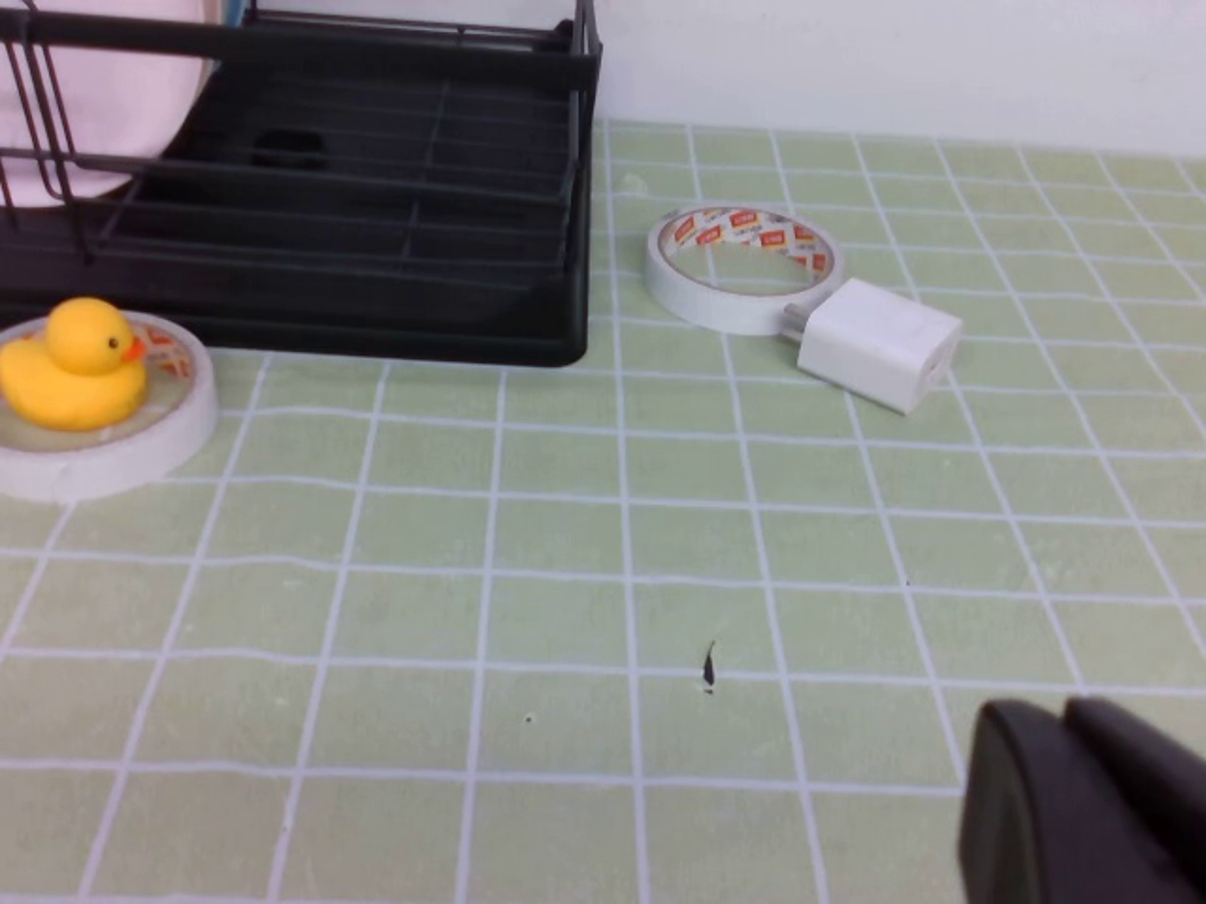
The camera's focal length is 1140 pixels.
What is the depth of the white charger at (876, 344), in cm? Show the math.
True size: about 7.4 cm
Endpoints: (785, 308), (946, 372)
Size in pixels = sqrt((946 - 785)^2 + (372 - 308)^2) = 173 px
Distance = focal length * true size / size in pixels = 1140 * 7.4 / 173 = 48.8 cm
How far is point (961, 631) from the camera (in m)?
0.391
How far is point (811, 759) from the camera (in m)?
0.348
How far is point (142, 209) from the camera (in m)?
0.511
